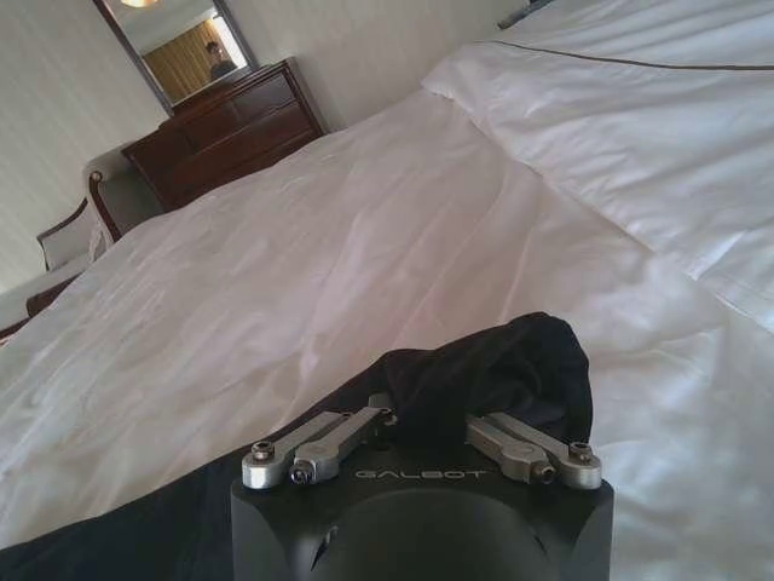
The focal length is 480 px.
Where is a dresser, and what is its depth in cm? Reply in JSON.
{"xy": [235, 130], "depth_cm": 289.5}
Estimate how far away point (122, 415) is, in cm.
54.0
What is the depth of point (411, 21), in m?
3.098
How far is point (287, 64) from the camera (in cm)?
275.3
